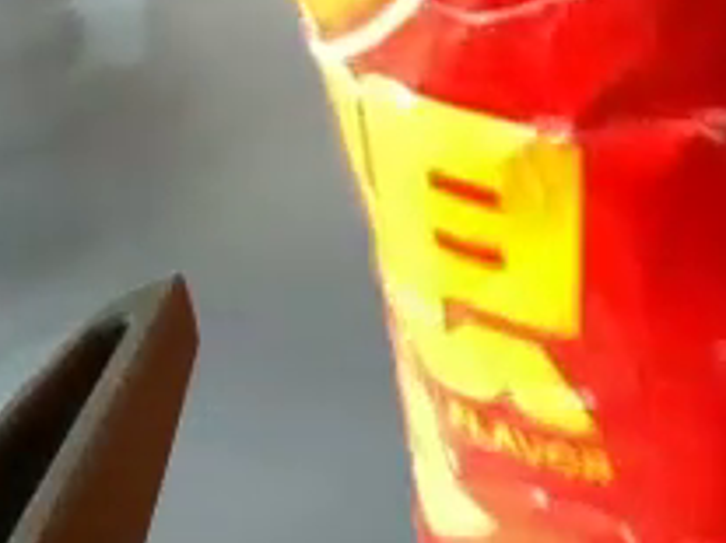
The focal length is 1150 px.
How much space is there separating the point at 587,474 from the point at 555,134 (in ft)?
0.106

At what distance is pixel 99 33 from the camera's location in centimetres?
35.5

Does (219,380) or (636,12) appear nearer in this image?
(636,12)

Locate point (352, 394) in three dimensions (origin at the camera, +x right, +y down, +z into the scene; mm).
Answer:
(-1, 25, 239)

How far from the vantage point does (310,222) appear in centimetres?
27.8

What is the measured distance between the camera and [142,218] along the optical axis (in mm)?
290

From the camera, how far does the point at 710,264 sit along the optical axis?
68mm

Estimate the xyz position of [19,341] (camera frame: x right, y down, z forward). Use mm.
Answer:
(-74, 16, 268)

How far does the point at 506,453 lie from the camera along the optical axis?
0.295 feet

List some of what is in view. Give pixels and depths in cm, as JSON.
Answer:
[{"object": "upright can", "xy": [668, 324], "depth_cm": 7.3}]

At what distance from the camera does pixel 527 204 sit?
0.070 meters

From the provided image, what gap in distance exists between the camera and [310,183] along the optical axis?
0.946ft

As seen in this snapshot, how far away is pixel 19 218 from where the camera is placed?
30.0cm

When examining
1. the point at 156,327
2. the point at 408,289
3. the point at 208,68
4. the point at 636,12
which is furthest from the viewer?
the point at 208,68

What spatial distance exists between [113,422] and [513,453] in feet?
0.117

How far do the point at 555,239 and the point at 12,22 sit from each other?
0.325m

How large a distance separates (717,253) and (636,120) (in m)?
0.011

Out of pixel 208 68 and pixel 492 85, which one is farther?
pixel 208 68
